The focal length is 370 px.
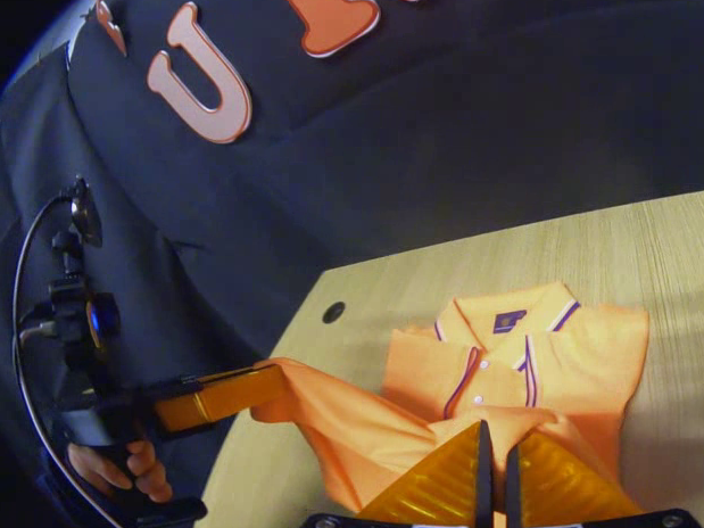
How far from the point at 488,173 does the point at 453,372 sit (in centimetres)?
28.4

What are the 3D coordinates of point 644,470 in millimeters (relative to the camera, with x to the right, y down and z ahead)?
(187, 173, 156)

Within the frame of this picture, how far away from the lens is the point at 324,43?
1.171 feet

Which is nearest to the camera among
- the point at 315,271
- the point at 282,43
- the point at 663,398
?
the point at 663,398

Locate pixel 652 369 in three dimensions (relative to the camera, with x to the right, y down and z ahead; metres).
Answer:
(0.234, 0.101, 0.209)

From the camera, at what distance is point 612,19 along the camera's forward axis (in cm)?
19.7

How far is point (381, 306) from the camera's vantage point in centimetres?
56.1

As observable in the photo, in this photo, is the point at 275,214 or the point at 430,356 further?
the point at 275,214

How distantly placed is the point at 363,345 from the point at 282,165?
1.135ft

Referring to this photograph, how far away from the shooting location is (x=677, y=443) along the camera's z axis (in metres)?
0.151

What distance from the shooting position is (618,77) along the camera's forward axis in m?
0.245

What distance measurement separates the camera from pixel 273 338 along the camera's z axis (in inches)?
37.40

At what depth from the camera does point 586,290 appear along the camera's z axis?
1.057 ft

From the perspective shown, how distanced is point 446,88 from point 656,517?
0.427 metres

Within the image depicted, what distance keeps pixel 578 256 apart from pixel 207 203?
2.389 feet

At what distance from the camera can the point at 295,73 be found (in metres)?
0.415

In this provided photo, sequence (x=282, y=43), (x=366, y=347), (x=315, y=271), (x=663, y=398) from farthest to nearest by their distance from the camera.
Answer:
(x=315, y=271), (x=366, y=347), (x=282, y=43), (x=663, y=398)

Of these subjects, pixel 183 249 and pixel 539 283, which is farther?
pixel 183 249

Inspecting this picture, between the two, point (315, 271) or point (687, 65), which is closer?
point (687, 65)

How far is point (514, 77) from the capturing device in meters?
0.306

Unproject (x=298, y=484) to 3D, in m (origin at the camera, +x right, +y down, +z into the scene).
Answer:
(-0.100, 0.308, 0.391)

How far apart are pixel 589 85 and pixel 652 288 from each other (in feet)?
0.819

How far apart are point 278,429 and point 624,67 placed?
0.696 meters
